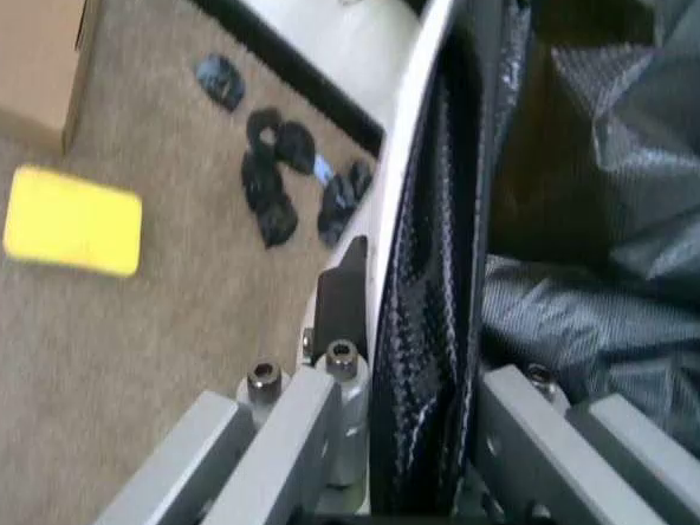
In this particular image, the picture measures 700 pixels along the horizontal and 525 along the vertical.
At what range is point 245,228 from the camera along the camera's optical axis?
508mm

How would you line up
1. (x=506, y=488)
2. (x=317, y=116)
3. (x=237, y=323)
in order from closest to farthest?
(x=506, y=488) → (x=237, y=323) → (x=317, y=116)

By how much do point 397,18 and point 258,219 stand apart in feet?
0.85

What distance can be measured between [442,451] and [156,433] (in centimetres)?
38.7

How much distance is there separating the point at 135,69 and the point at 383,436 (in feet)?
1.60

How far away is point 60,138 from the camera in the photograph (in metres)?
0.36

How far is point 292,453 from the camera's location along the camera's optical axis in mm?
67

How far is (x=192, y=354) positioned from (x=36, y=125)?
223mm

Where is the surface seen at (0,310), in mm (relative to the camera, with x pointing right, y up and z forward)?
(-314, -32, 336)

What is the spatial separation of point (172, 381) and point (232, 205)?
0.18 metres

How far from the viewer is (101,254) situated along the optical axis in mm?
378

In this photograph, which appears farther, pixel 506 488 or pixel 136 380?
pixel 136 380

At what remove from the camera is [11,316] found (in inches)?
13.41

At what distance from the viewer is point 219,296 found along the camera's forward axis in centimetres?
47.2

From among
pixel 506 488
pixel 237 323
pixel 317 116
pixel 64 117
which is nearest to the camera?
pixel 506 488

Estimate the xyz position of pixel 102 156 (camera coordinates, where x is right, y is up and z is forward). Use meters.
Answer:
(-0.272, 0.087, 0.414)

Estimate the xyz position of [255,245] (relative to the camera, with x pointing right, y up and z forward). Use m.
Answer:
(-0.126, 0.017, 0.513)

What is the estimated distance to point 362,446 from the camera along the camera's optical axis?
0.301ft

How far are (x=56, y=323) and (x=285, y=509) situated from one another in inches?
15.90

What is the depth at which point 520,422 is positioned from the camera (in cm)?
7.4

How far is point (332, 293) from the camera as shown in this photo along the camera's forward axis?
0.11m

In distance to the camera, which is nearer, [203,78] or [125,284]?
[125,284]

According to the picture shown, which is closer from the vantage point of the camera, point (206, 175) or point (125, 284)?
point (125, 284)
